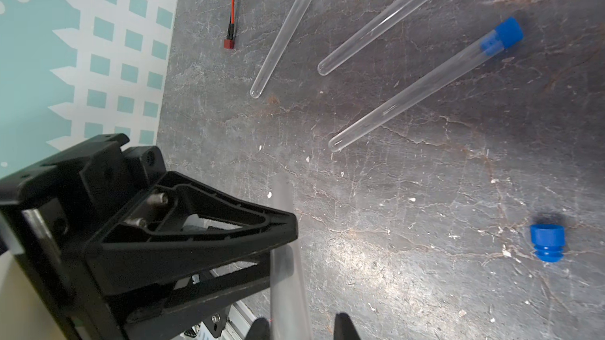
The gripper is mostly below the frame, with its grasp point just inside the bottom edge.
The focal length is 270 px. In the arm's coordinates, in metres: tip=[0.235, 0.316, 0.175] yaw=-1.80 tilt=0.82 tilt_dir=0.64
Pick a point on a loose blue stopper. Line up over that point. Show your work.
Loose blue stopper: pixel (547, 243)
Going straight down, the gripper lands at: (299, 338)
Gap right in the image ≈ 0.075 m
Gap up in the image ≈ 0.022 m
Image right, in the arm's axes = (cos(yaw), sin(yaw)) = (cos(-1.80), sin(-1.80)) = (-0.227, -0.974)
Image up, in the arm's axes = (-sin(yaw), cos(yaw)) = (0.974, -0.227)
Move = gap right × image right + gap up × image up = 0.075 × (-0.227, -0.974) + 0.022 × (0.974, -0.227) = (0.004, -0.078) m
Goal = tip + move = (0.235, 0.316) + (0.004, -0.078) = (0.239, 0.238) m
Length of the move = √(0.004² + (-0.078)²) = 0.078 m
Lined up already (within 0.02 m)? 0.078 ≥ 0.02, so no
